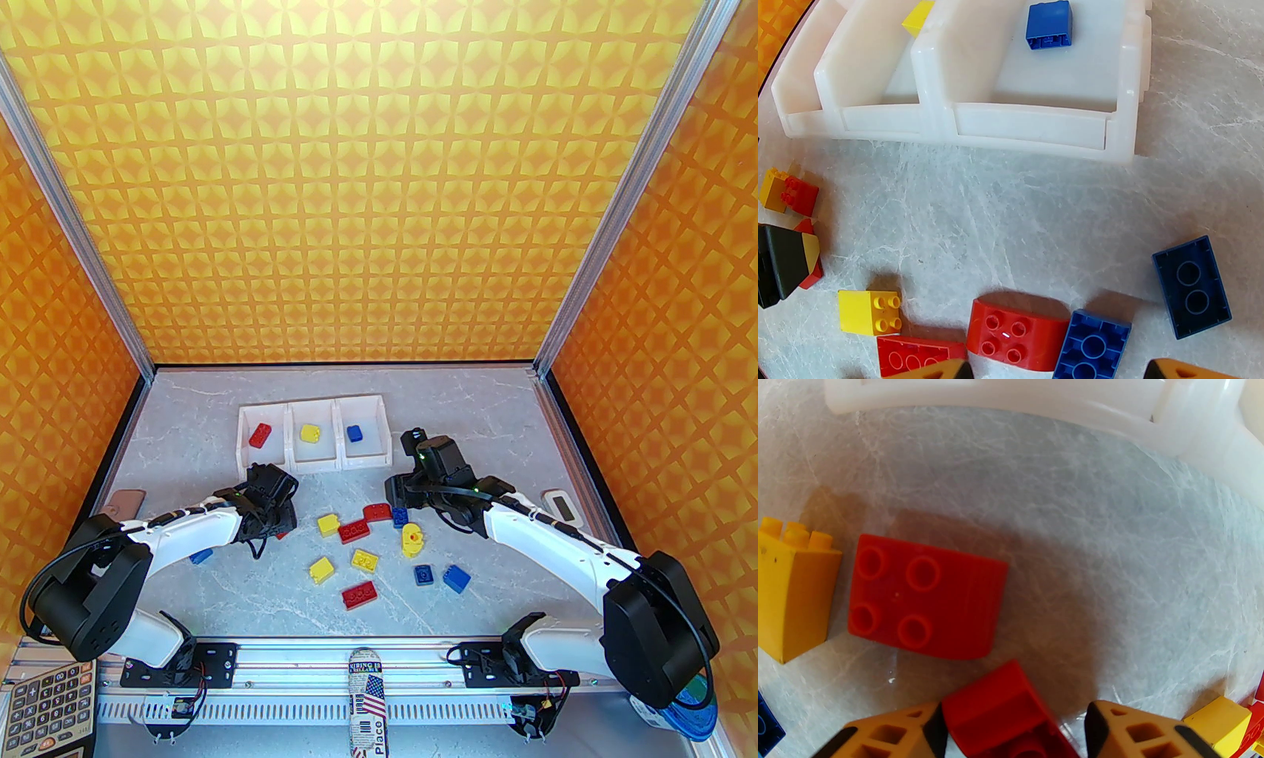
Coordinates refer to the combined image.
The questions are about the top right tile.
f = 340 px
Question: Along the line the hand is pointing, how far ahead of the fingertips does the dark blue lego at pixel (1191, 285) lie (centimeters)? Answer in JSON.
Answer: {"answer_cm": 6.4}

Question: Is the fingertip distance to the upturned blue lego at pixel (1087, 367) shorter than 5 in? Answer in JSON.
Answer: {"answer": true}

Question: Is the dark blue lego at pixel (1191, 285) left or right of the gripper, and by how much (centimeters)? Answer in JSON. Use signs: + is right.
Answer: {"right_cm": 7.1}

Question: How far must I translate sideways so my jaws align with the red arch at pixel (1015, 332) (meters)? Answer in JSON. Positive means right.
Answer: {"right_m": -0.022}

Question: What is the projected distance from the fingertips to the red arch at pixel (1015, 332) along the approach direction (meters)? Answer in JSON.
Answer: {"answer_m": 0.064}

